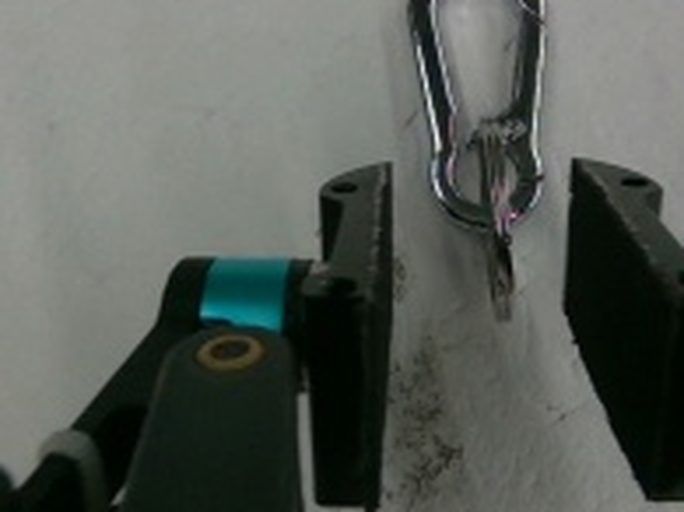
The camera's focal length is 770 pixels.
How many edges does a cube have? A cube has twelve edges.
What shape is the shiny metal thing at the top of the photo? It is an elongated loop with a rounded lower end, and its top is cut off by the edge of the photo.
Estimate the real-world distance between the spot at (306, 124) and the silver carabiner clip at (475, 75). I get 1.2 inches.
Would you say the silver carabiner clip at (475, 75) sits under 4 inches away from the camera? no
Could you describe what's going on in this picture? Two black gripper jaws are open on either side of a shiny metal clip with a ring hanging from its end. The background is a plain pale grey surface with some dark speckled marks. Part of the gripper's linkage, with a teal band on it, shows at the lower left.
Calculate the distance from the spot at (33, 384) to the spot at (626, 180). 4.0 inches
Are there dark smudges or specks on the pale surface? Yes, there is a patch of dark specks on the pale surface between the jaws.
